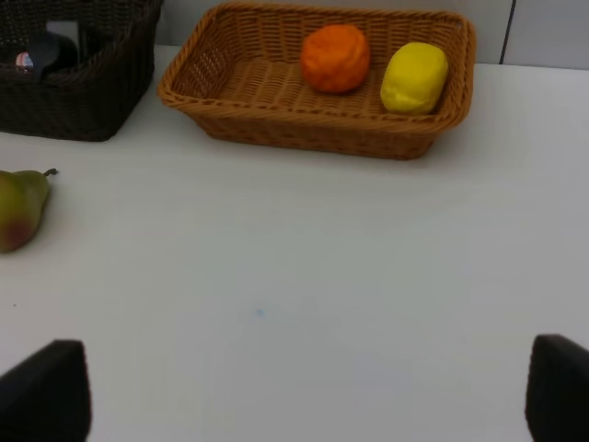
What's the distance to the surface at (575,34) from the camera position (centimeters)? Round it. 60 cm
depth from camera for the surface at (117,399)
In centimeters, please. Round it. 41 cm
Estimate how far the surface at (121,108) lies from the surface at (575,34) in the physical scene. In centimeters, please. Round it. 49 cm
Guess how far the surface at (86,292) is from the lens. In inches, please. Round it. 19 in
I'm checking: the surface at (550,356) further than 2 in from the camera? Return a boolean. true
